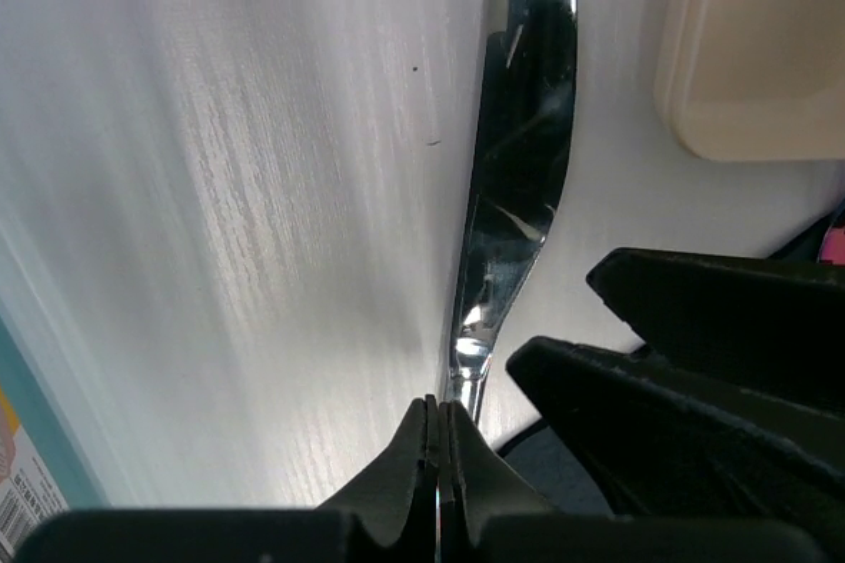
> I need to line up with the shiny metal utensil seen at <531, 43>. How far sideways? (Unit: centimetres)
2.1 cm right.
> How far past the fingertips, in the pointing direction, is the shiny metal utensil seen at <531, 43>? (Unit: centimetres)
That'd be 4.0 cm.
